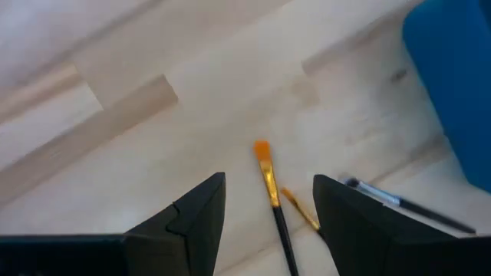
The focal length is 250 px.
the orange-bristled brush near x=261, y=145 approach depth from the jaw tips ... 3 inches
